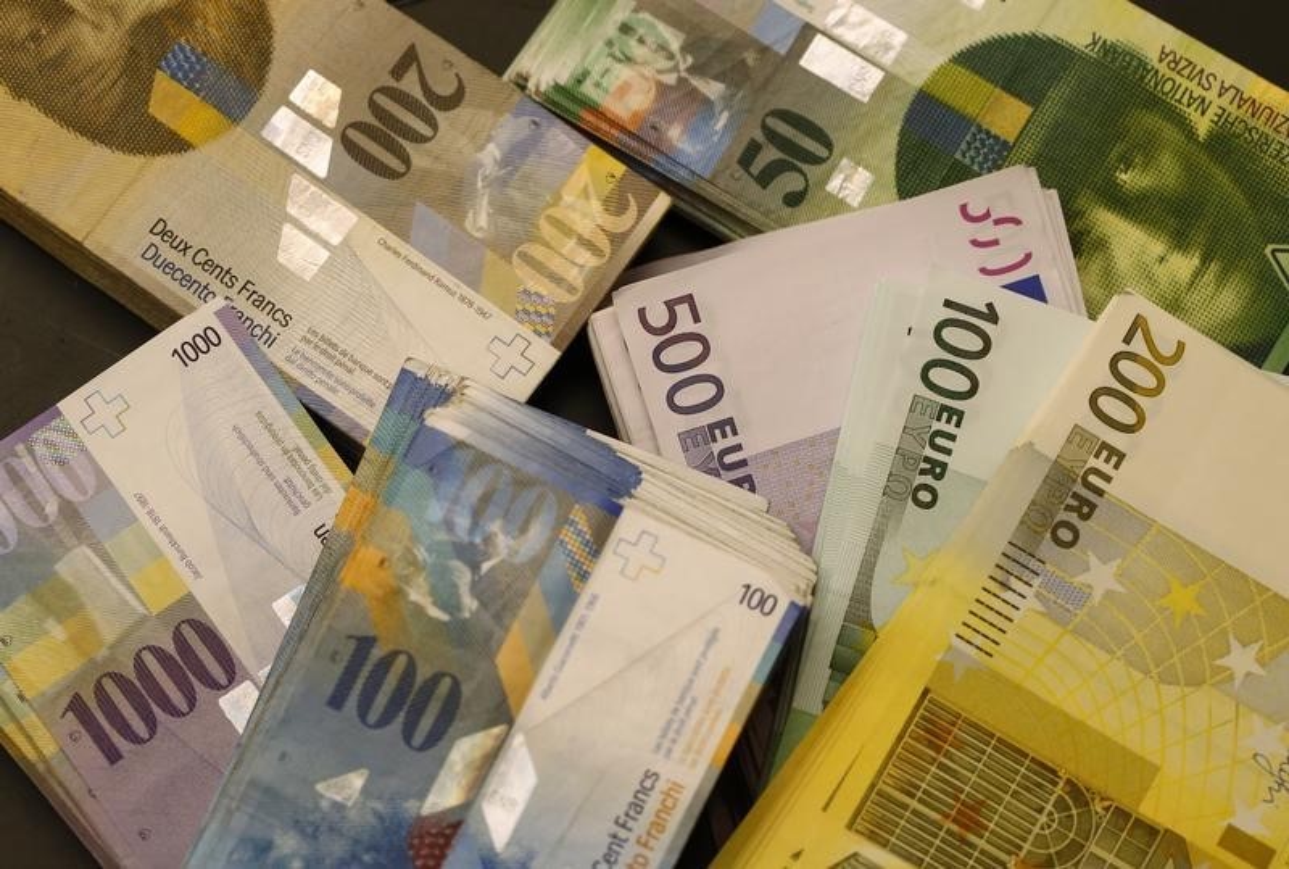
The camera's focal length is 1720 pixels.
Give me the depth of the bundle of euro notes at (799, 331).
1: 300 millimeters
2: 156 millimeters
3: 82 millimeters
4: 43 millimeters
1
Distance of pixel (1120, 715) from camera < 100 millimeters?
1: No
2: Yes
1
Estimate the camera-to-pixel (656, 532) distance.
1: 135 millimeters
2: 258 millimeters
2
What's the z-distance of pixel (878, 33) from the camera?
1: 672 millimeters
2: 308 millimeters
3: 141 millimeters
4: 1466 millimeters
2
